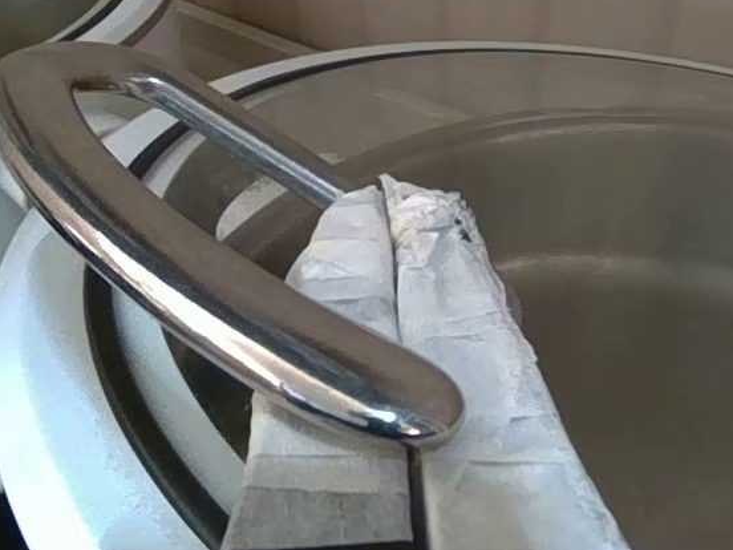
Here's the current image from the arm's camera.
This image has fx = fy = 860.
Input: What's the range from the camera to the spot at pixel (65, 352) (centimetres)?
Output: ~15.1cm.
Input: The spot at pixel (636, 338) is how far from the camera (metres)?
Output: ~0.354m.
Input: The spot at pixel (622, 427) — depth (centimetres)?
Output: ~32.3cm.
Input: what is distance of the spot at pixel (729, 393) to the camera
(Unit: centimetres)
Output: ~33.3cm.
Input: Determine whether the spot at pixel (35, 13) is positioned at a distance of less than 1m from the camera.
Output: Yep.
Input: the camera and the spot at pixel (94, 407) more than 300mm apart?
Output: Nope.
